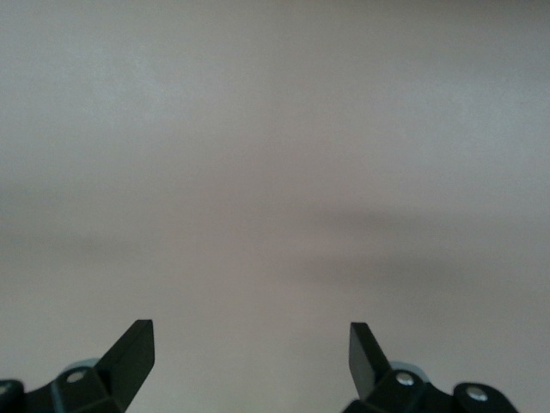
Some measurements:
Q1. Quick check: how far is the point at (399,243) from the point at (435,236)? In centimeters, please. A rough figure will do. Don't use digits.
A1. six centimetres

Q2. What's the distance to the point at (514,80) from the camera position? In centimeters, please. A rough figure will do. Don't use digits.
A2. fifty centimetres

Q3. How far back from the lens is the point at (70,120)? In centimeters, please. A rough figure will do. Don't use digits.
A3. forty-nine centimetres

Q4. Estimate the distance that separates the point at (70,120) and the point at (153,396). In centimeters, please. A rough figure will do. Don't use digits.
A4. forty-nine centimetres

